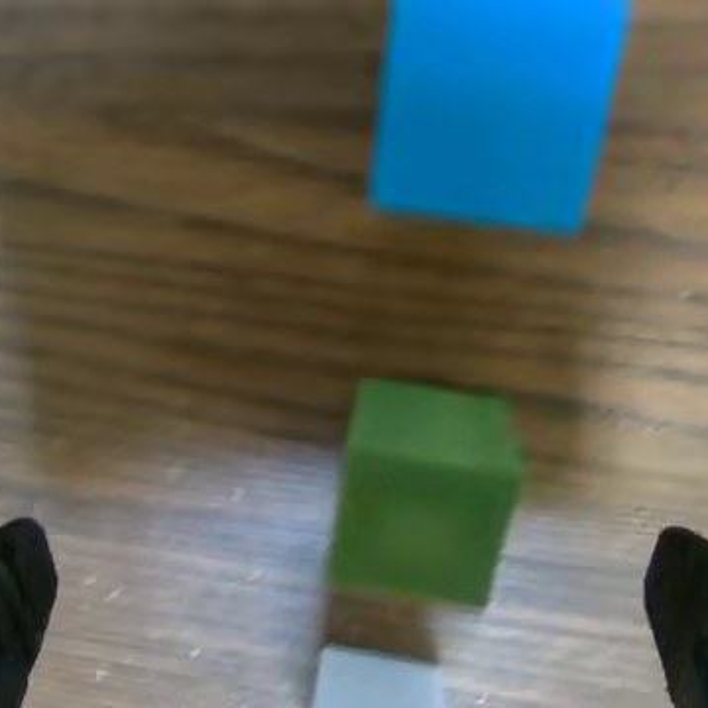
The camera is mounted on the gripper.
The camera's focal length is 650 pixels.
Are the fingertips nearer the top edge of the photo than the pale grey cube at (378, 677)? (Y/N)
Y

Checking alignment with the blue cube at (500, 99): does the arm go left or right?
right

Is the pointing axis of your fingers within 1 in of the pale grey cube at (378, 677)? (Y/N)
N

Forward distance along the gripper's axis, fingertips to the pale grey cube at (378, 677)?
0.4 in

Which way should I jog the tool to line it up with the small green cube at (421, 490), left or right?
right

